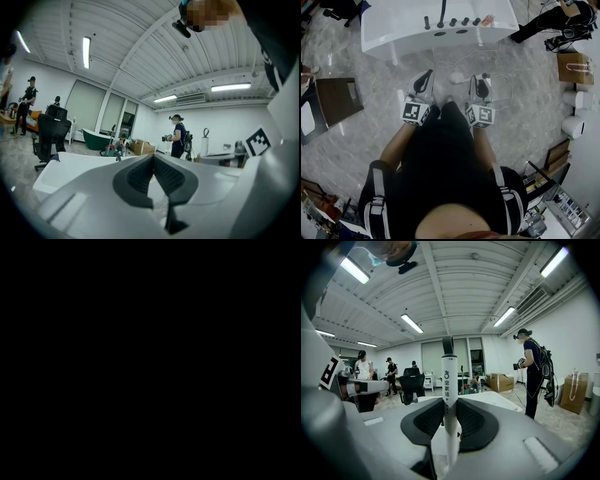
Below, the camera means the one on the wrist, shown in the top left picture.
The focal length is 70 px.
Query: Between the spot at pixel (193, 77) and the spot at pixel (148, 95), which is at greater depth? Answer in a sentence.
Result: The more distant is the spot at pixel (148, 95).
Query: Between the spot at pixel (178, 118) and the spot at pixel (175, 97), which is at greater depth? Answer in a sentence.
Result: The more distant is the spot at pixel (175, 97).
Query: Between the spot at pixel (102, 114) and the spot at pixel (168, 100), which is at greater depth? Answer in a sentence.
Result: The more distant is the spot at pixel (168, 100).
Query: What's the depth of the spot at pixel (215, 124) in this frame? Answer in a sentence.
Result: It's roughly 2.24 metres from the lens.
